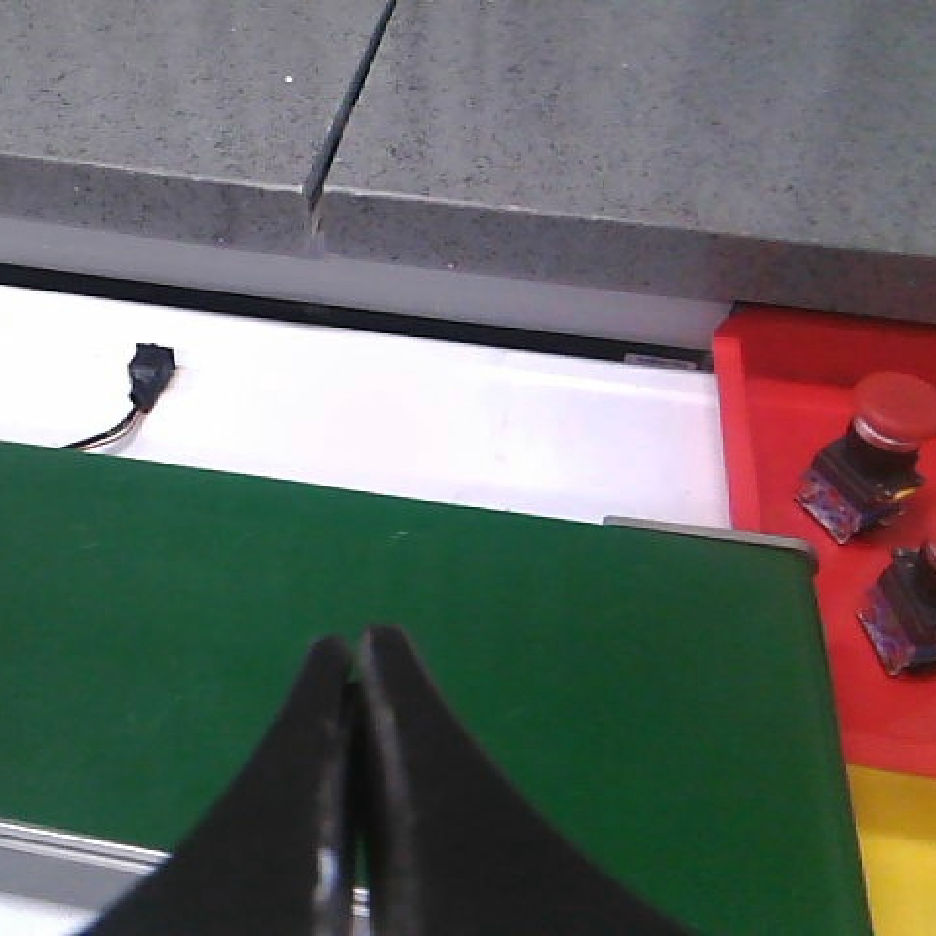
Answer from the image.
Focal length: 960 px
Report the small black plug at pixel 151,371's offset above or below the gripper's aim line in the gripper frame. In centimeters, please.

7.3 cm down.

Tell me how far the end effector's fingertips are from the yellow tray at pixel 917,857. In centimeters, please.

~33.4 cm.

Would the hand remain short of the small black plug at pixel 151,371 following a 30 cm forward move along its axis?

Yes.

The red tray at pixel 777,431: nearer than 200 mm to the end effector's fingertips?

No.

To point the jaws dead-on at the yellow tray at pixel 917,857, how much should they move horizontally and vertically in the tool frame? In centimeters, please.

20.3 cm right / 19.3 cm down.

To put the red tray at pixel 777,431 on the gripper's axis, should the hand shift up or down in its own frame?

Down.

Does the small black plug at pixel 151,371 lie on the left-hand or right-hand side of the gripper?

Left.

